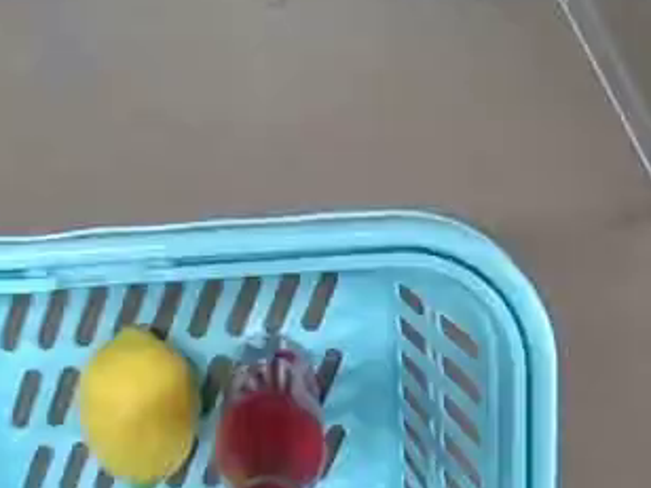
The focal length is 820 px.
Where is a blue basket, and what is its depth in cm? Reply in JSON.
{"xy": [117, 248], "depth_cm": 28.0}
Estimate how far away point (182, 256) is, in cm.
28.2
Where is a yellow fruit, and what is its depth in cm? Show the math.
Position in the image: (138, 404)
Endpoints: (89, 358), (189, 458)
Span in pixels = sqrt((189 - 89)^2 + (458 - 358)^2) = 141 px
Actual span: about 7.6 cm
Distance = focal length * actual span / span in pixels = 820 * 7.6 / 141 = 44.2 cm
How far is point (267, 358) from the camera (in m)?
0.436
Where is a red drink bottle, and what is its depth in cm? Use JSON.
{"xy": [271, 444], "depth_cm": 34.4}
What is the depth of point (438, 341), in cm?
38.0
